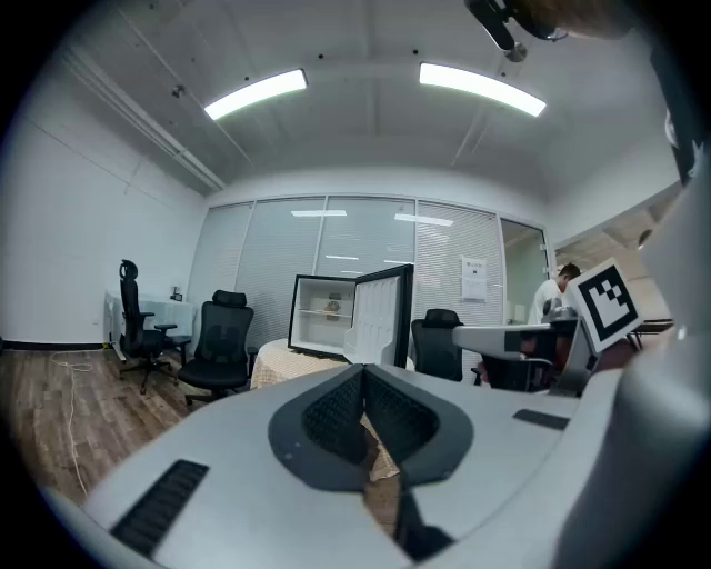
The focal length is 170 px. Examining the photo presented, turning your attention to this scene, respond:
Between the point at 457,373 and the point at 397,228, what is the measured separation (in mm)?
1587

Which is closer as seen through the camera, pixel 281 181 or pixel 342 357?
pixel 342 357

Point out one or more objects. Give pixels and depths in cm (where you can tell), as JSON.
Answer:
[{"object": "paper notice", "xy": [476, 278], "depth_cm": 166.2}, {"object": "fridge", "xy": [333, 317]}]

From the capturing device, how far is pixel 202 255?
203.2 centimetres

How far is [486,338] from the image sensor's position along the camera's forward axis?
0.14m

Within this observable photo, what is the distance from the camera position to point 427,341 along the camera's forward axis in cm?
134.8

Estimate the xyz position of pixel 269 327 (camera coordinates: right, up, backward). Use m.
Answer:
(-1.027, -0.500, -1.765)

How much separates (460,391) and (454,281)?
6.212ft

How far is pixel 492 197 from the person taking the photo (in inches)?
70.42

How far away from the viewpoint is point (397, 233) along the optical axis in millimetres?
1809

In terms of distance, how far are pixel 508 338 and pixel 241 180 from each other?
339.7 centimetres

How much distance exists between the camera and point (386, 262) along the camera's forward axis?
1765 millimetres

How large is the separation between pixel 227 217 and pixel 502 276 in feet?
12.70

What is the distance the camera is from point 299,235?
6.272ft

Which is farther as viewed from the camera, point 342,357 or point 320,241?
point 320,241

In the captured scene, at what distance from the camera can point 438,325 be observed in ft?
4.56

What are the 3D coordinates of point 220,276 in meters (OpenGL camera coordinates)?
(-1.908, 0.106, -1.935)

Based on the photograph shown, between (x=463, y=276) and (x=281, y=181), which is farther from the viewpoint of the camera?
(x=281, y=181)
